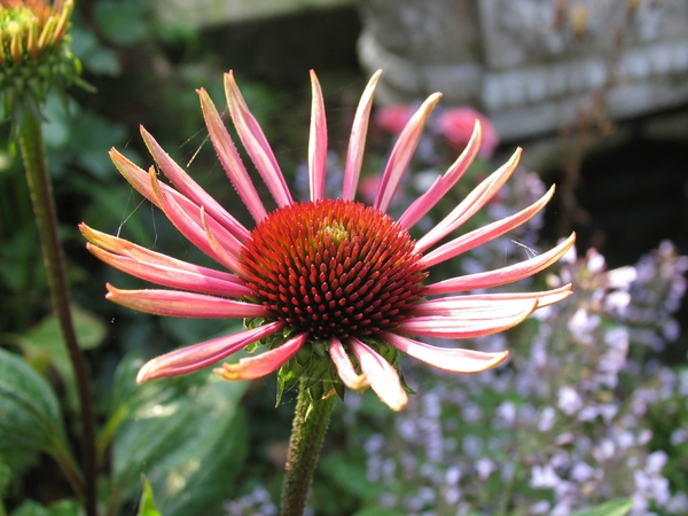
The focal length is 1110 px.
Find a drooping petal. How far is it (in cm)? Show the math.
Position in the image: (162, 262)
Opposite edges: (79, 227), (251, 291)
Apparent span = √((251 − 79)² + (291 − 227)²) = 184 px
Physical span ≈ 3.2 cm
Depth = focal length × physical span ÷ apparent span = 1110 × 3.2 ÷ 184 = 19.3 cm
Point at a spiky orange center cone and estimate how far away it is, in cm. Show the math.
Position in the image: (334, 268)
Opposite edges: (244, 250), (423, 287)
Apparent span = √((423 − 244)² + (287 − 250)²) = 183 px
Physical span ≈ 3.6 cm
Depth = focal length × physical span ÷ apparent span = 1110 × 3.6 ÷ 183 = 21.8 cm
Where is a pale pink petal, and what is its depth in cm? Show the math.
Position in the image: (170, 275)
Opposite edges: (86, 248), (252, 292)
Apparent span = √((252 − 86)² + (292 − 248)²) = 172 px
Physical span ≈ 3.1 cm
Depth = focal length × physical span ÷ apparent span = 1110 × 3.1 ÷ 172 = 20.0 cm
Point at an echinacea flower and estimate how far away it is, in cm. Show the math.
Position in the image: (321, 262)
Opposite edges: (84, 234), (569, 292)
Apparent span = √((569 − 84)² + (292 − 234)²) = 488 px
Physical span ≈ 9.4 cm
Depth = focal length × physical span ÷ apparent span = 1110 × 9.4 ÷ 488 = 21.4 cm
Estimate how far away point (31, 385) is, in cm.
29.1
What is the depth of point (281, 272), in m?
0.215
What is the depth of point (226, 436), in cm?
32.0
